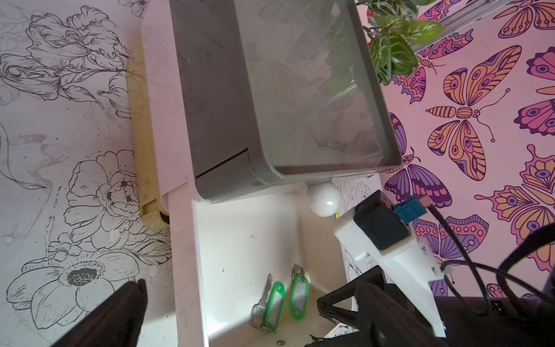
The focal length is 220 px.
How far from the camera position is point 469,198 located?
2.172 ft

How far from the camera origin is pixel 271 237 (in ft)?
0.920

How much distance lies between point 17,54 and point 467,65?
93.6 centimetres

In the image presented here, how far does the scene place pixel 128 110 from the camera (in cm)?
25.9

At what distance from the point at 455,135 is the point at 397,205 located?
2.140ft

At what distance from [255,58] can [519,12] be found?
2.740ft

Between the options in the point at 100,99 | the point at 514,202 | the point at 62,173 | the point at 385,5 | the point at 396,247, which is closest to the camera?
the point at 396,247

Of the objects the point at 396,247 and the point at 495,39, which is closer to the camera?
the point at 396,247

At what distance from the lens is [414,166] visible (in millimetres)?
752

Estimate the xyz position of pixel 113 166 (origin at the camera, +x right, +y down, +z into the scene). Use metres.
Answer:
(-0.188, -0.008, 0.235)

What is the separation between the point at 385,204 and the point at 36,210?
30.1 centimetres

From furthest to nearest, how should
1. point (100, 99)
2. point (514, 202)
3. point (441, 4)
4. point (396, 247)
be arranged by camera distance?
point (441, 4) → point (514, 202) → point (100, 99) → point (396, 247)

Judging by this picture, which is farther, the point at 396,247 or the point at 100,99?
the point at 100,99

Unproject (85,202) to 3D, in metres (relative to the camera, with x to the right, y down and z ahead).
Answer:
(-0.198, 0.028, 0.210)

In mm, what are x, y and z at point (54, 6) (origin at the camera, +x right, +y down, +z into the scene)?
(-257, -180, 226)

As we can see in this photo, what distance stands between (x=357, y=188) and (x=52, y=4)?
665mm

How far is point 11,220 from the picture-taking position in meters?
0.170

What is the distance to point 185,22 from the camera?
14.2 centimetres

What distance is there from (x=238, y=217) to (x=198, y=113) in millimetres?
141

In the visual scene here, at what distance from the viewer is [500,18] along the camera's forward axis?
0.640 m

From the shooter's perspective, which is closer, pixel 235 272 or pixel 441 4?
pixel 235 272

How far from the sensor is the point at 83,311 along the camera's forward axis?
0.636 ft

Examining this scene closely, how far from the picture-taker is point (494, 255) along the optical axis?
626 mm
